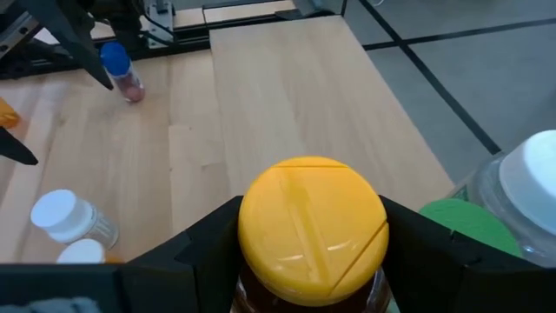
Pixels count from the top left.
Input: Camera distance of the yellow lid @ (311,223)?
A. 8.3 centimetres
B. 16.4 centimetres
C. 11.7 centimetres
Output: A.
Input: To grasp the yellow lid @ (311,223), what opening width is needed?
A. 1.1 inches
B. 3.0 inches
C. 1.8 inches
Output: C.
